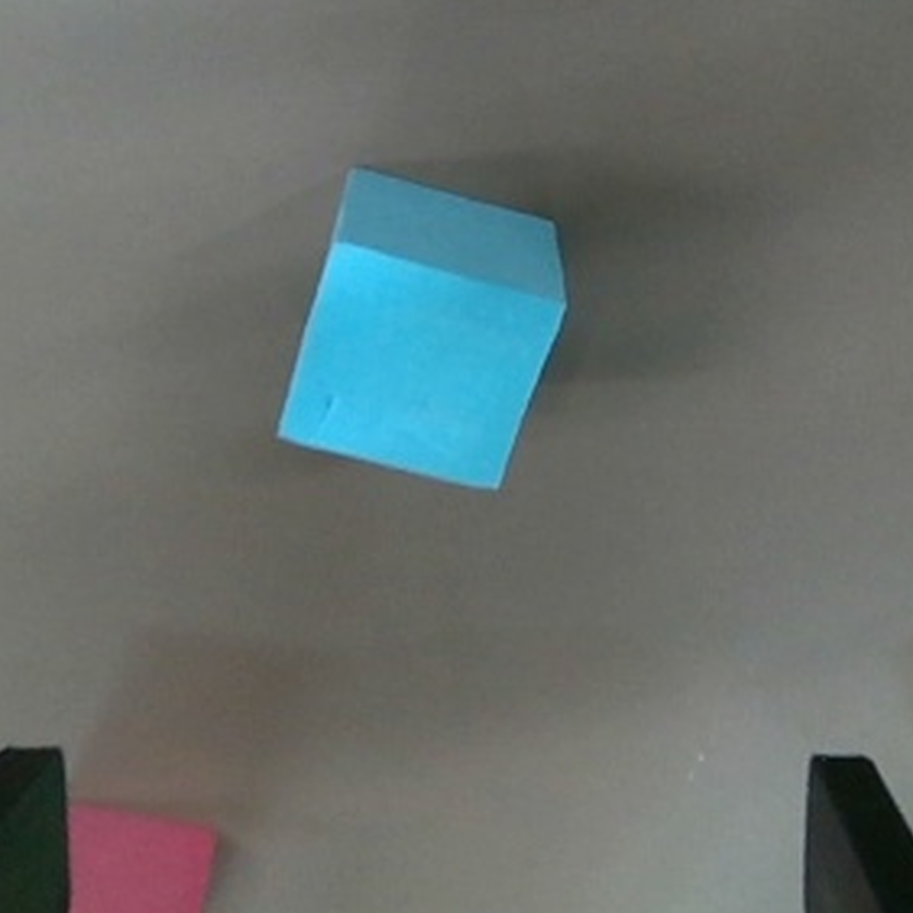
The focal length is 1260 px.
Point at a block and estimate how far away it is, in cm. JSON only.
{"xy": [422, 331], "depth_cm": 32.0}
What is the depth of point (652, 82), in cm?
35.7
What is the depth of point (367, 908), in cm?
49.0
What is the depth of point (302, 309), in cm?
38.2
